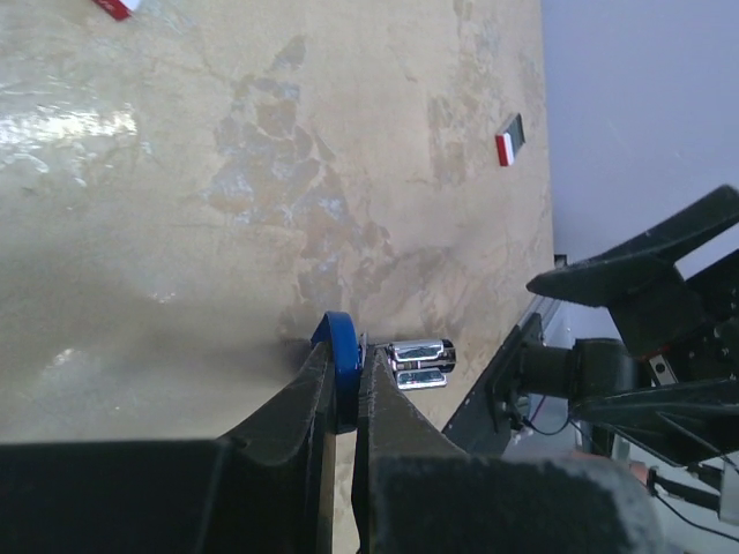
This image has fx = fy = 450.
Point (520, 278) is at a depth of 24 inches.
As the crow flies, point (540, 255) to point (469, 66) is 13 inches.
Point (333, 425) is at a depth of 5 inches.
